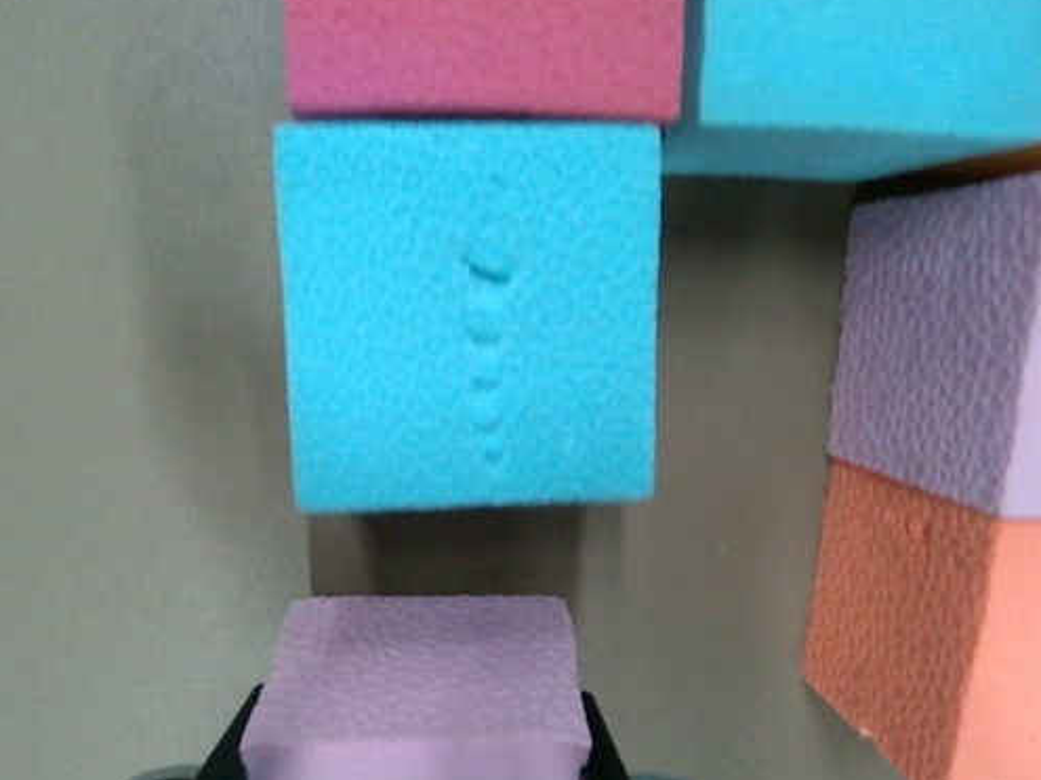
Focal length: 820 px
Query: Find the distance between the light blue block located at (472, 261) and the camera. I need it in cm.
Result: 12.5 centimeters
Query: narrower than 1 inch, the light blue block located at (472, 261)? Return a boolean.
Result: false
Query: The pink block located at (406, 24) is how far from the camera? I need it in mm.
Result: 118 millimeters
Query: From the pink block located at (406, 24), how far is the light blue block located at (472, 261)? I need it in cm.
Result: 3.5 centimeters
